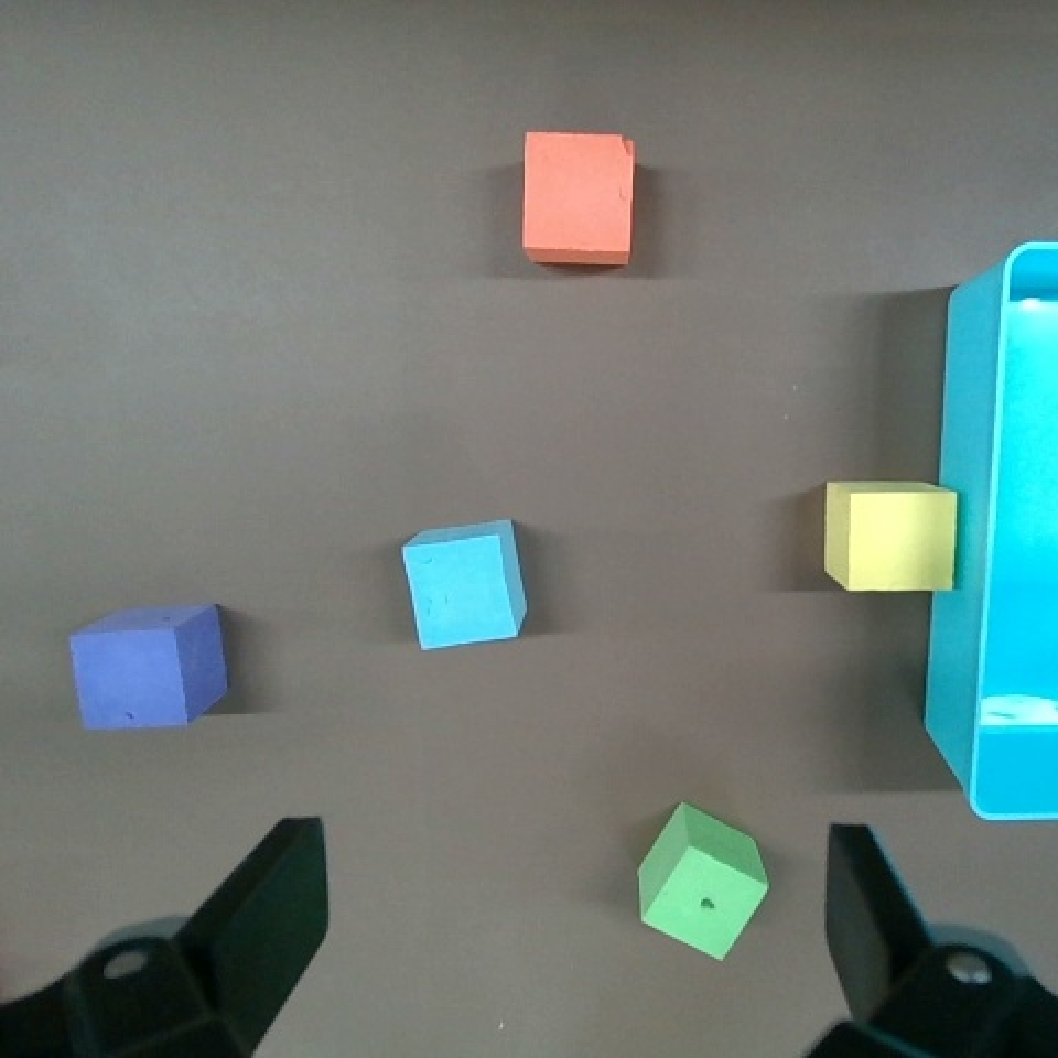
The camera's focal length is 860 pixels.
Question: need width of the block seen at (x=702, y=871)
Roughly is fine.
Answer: 3 inches

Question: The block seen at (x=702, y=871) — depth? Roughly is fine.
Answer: 21 inches

